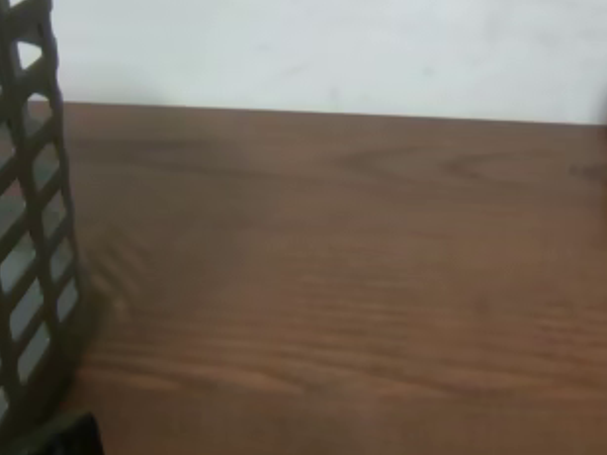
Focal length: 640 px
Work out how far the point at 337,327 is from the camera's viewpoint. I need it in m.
roughly 0.367 metres
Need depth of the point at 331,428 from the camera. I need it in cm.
roughly 30.8 centimetres
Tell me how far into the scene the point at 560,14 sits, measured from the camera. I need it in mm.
roughly 542 millimetres
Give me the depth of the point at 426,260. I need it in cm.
roughly 41.7 centimetres
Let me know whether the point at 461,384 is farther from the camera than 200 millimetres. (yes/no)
yes
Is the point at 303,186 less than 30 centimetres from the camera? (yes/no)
no
